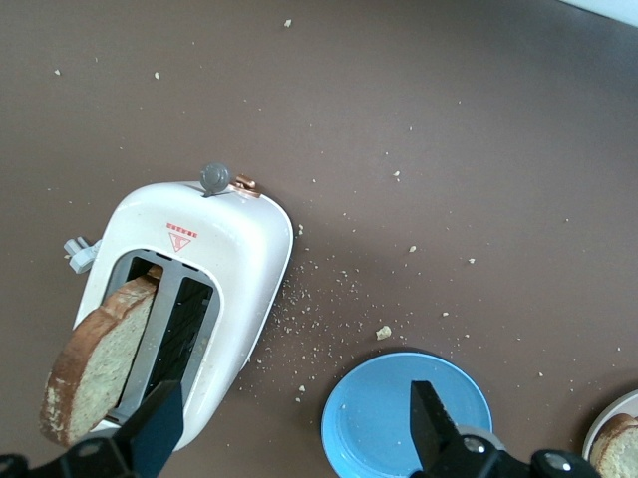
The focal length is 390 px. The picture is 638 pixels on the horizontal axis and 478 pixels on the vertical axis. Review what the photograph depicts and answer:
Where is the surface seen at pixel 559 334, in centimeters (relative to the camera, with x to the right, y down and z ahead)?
(27.6, 10.6, 44.6)

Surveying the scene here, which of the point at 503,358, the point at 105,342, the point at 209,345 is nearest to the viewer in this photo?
the point at 105,342

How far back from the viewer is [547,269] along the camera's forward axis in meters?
0.43

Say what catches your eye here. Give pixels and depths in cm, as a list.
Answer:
- toaster (224, 269): 28.9 cm

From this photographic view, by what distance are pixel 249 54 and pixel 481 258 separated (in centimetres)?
34.3

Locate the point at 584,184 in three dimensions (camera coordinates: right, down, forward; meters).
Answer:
(0.287, -0.064, 0.419)

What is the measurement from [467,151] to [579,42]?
6.11 inches

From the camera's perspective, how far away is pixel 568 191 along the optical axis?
42.1cm

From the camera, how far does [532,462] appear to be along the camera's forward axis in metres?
0.10

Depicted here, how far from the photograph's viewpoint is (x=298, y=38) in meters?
0.41

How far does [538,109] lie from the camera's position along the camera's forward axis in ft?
1.34

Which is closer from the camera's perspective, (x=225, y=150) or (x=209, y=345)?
(x=209, y=345)

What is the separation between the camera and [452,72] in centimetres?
40.9

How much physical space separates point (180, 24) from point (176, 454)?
521 mm

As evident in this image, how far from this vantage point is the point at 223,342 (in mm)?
300

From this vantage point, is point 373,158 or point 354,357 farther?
point 354,357

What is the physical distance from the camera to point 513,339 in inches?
17.72

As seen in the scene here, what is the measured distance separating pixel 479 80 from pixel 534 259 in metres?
0.21
